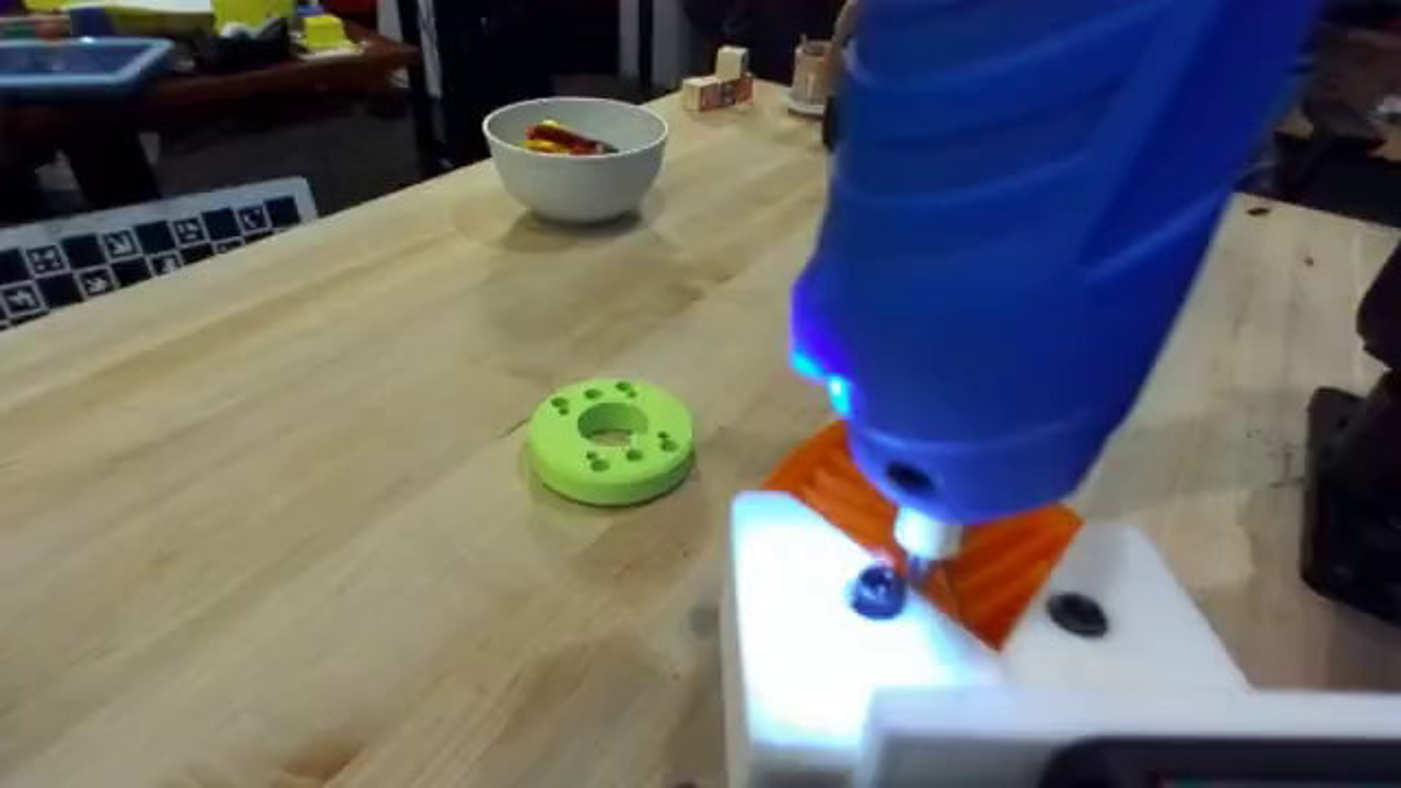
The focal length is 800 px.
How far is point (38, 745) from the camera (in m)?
0.291
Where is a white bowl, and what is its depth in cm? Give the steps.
Location: (572, 187)
Edge pixels: (493, 159), (662, 159)
Apparent size = 662 − 493 = 169 px
Physical size ≈ 13.2 cm
Depth = focal length × physical size ÷ apparent size = 800 × 13.2 ÷ 169 = 62.5 cm
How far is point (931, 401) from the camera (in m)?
0.118
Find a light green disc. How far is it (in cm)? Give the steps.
Location: (609, 425)
Edge pixels: (530, 442), (690, 442)
Apparent size = 690 − 530 = 160 px
Physical size ≈ 8.3 cm
Depth = focal length × physical size ÷ apparent size = 800 × 8.3 ÷ 160 = 41.5 cm
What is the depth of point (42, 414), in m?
0.440
